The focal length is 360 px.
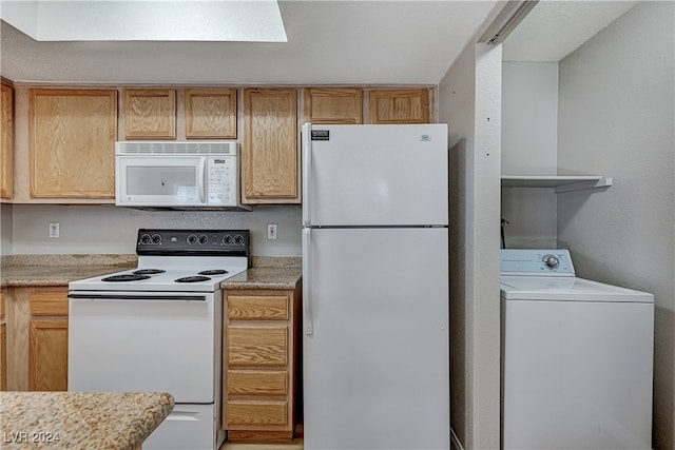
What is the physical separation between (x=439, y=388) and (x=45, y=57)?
9.07ft

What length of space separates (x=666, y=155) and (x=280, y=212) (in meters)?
2.18

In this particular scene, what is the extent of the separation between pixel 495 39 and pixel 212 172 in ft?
5.59

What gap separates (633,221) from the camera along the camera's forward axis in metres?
1.84

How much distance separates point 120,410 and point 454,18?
1782 mm

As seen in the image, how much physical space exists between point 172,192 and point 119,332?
34.1 inches

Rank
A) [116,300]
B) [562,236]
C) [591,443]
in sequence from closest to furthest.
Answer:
[591,443]
[116,300]
[562,236]

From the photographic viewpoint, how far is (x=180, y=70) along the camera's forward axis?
2.18 m

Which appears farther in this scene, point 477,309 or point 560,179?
point 560,179

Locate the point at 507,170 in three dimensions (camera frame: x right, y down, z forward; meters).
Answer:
(1.12, -0.36, 2.39)

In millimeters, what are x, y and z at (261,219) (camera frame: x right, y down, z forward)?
(-559, -39, 2666)

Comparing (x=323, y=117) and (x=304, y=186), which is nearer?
(x=304, y=186)

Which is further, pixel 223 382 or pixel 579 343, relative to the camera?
pixel 223 382

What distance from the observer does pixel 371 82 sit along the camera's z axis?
7.75 feet

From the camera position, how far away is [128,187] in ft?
7.51

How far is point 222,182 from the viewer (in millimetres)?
2283

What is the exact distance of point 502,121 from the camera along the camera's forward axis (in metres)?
2.39

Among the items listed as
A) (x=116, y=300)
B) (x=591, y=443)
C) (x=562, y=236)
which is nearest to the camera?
(x=591, y=443)

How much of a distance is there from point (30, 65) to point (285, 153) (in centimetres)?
156

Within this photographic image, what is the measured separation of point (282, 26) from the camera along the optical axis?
1.83 meters

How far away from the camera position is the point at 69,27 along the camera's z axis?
1.82 m

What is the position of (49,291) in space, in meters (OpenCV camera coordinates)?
(-1.64, 0.38, 2.08)

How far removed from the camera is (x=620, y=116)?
193 centimetres
